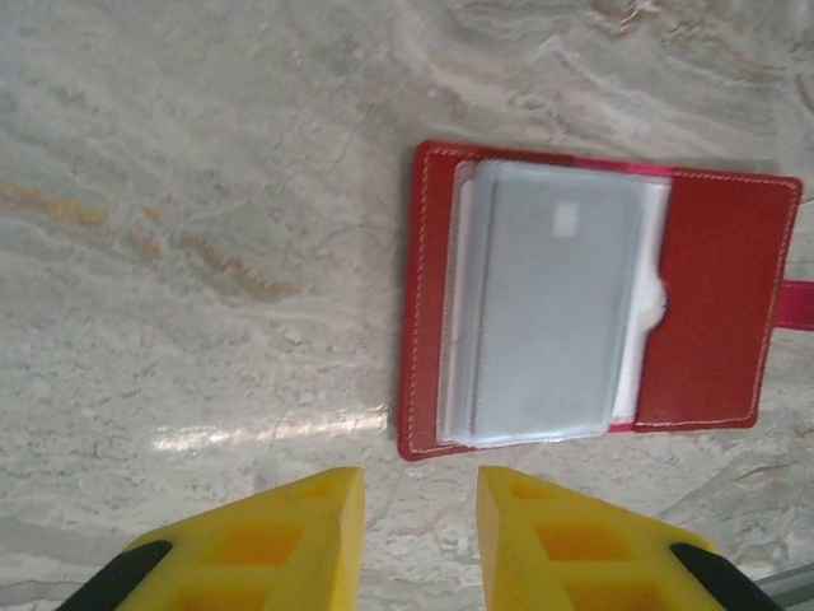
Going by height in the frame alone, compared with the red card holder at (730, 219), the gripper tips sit lower.
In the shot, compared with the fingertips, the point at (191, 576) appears lower.
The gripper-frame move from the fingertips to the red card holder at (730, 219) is 5in to the right, 1in up and 5in forward.
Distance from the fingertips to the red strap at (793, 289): 8in.
